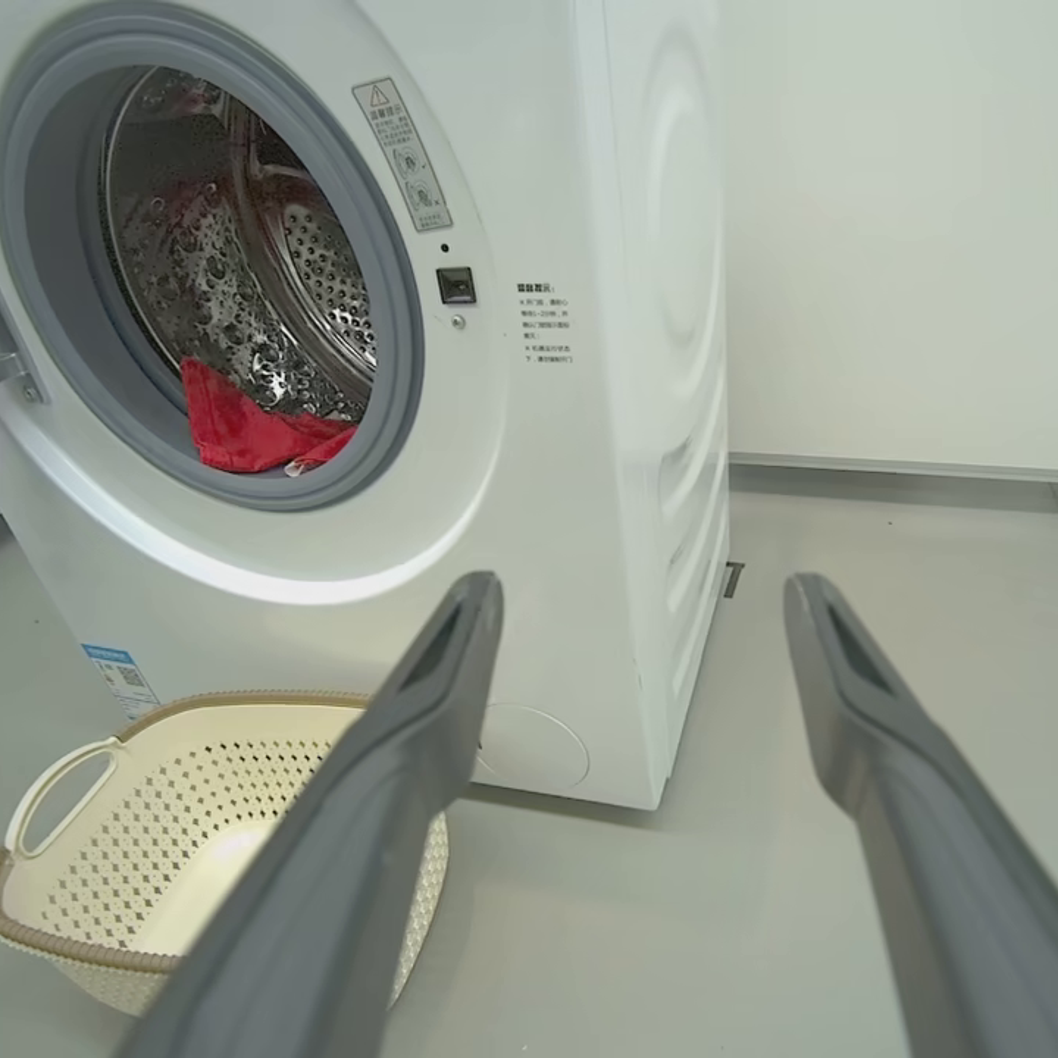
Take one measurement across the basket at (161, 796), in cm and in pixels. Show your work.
Actual size ≈ 23.1 cm
Edges: (45, 957), (236, 694)
Size in pixels = √((236 - 45)² + (957 - 694)²) = 325 px
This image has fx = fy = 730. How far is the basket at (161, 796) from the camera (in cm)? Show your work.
Distance = focal length × actual size / size in pixels = 730 × 23.1 / 325 = 51.9 cm
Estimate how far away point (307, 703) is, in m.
0.61
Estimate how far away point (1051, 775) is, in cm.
66.1
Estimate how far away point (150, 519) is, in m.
0.61
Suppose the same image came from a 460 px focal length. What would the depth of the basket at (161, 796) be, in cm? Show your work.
Distance = focal length × actual size / size in pixels = 460 × 23.1 / 325 = 32.7 cm
